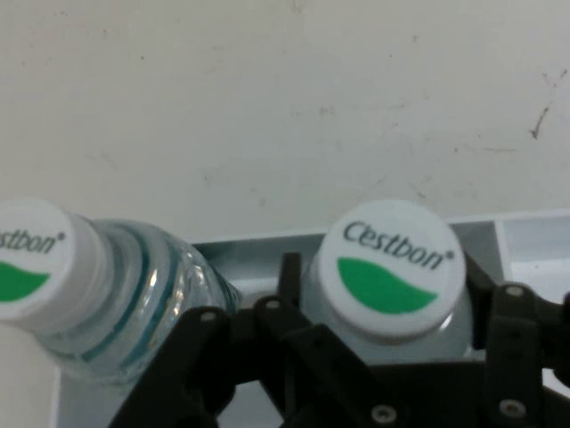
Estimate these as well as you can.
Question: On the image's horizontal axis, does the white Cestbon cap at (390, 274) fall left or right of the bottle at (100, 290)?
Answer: right

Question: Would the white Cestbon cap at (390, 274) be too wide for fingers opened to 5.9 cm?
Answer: No.

